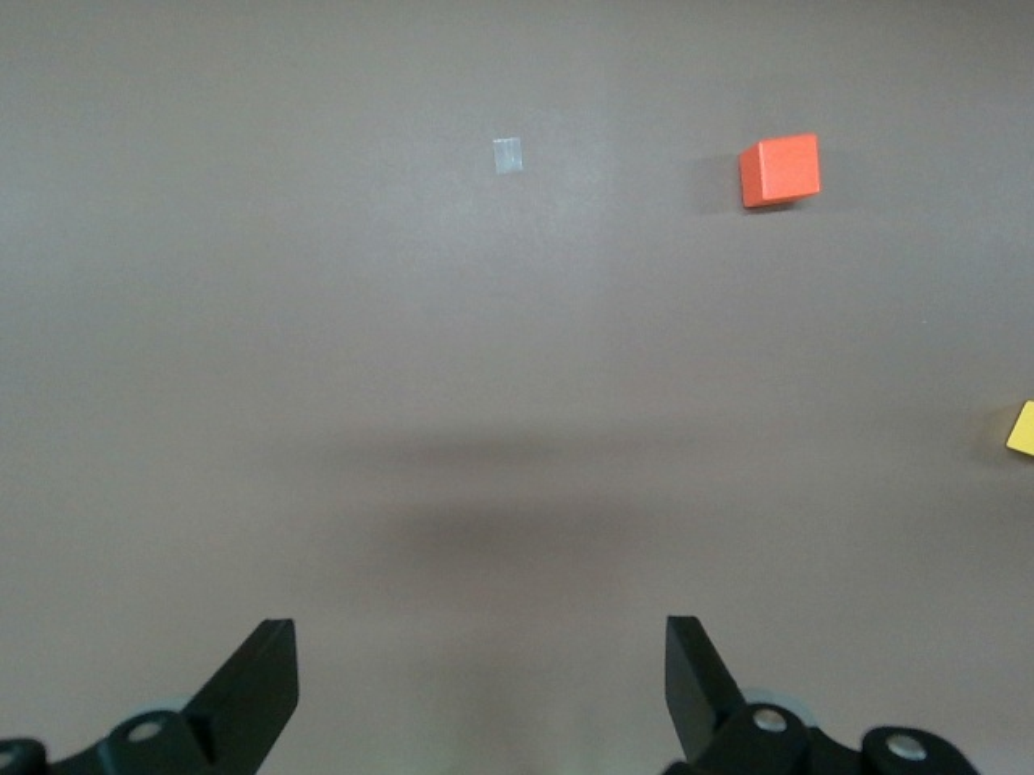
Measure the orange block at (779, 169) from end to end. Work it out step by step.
Real span ≈ 5.5 cm
Opposite edges: (775, 137), (785, 203)
Span in pixels = sqrt((785 - 775)^2 + (203 - 137)^2) = 67 px
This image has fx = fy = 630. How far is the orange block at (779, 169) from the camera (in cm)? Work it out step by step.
Distance from the camera = focal length * real span / span in pixels = 630 * 5.5 / 67 = 51.7 cm
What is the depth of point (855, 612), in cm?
63.9
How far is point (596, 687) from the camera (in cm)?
64.9
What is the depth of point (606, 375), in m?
0.596
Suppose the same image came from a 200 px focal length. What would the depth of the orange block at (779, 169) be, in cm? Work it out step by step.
Distance from the camera = focal length * real span / span in pixels = 200 * 5.5 / 67 = 16.4 cm
